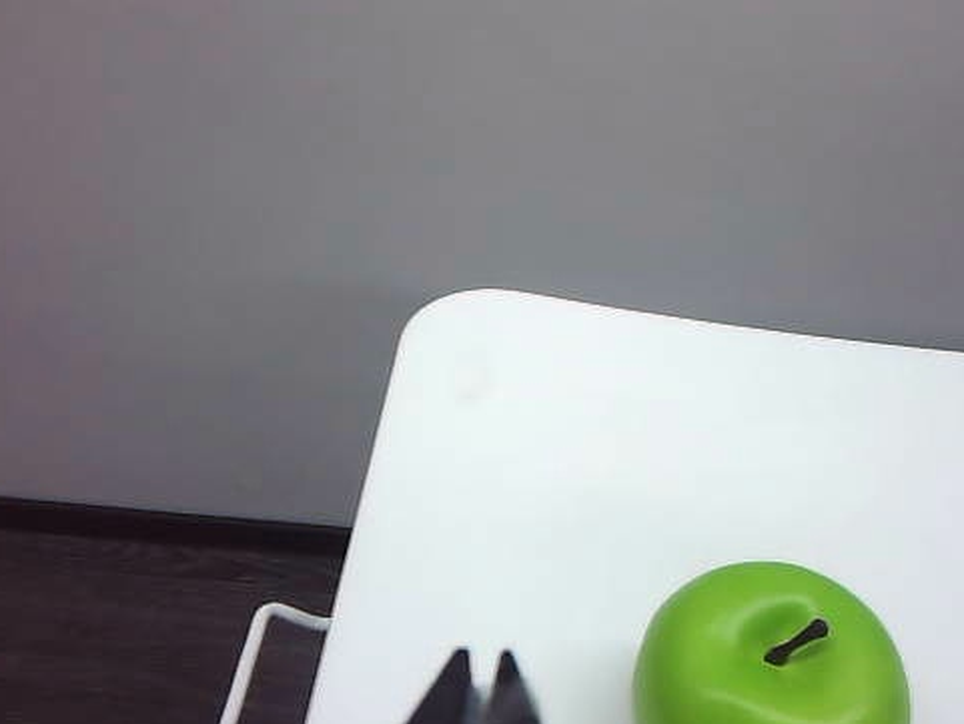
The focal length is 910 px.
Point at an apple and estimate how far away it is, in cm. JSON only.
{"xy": [770, 680], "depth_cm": 25.1}
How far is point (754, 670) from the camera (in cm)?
25.4
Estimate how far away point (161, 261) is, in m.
0.873
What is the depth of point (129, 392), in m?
0.988
